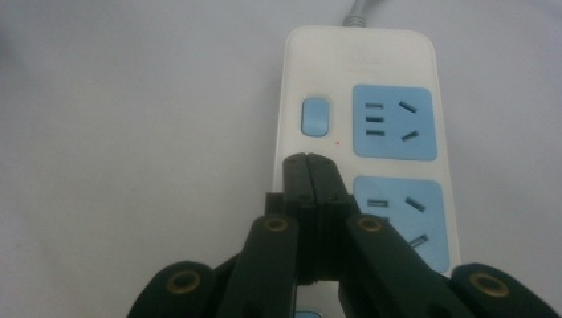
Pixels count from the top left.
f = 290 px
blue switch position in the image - x=316, y=117
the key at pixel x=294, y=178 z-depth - not in the image
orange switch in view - no
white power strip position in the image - x=361, y=60
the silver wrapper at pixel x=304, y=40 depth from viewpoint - not in this picture
